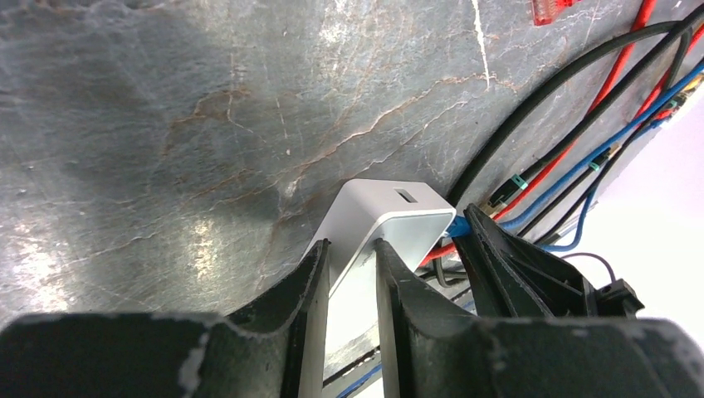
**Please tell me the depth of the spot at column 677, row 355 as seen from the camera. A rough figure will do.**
I'd estimate 3 cm.

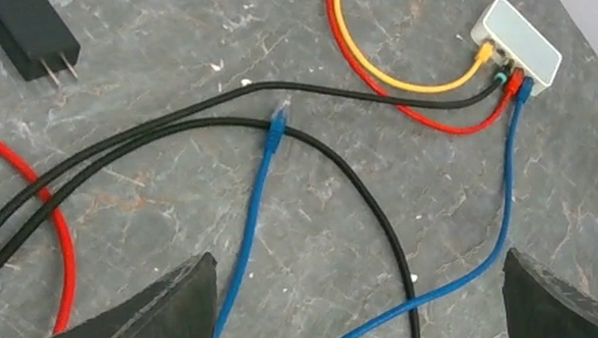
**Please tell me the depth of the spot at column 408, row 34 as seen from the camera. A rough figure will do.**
I'd estimate 59 cm.

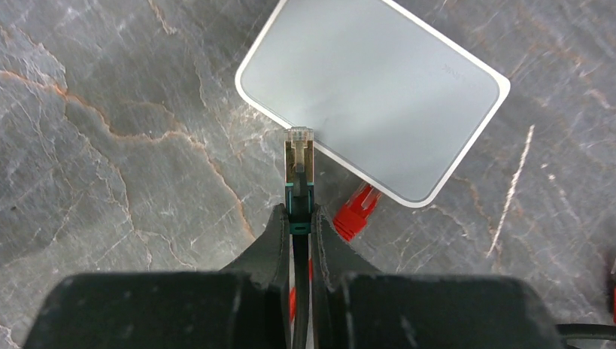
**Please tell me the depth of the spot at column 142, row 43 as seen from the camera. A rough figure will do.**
I'd estimate 16 cm.

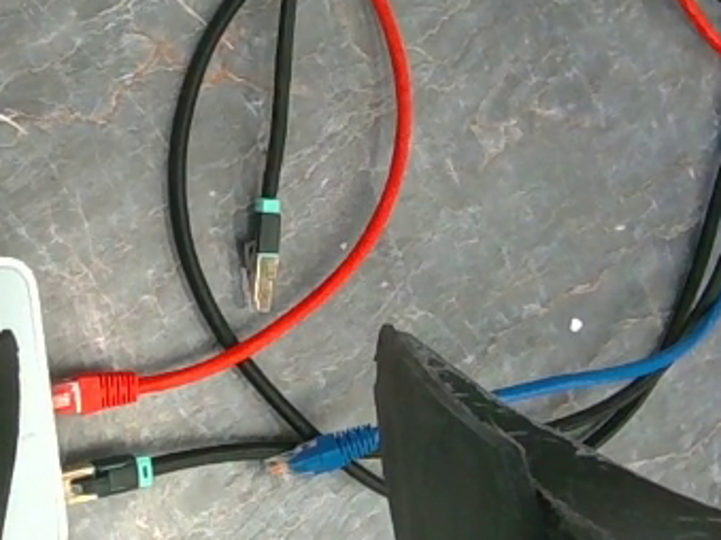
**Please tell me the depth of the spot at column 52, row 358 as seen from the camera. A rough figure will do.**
I'd estimate 32 cm.

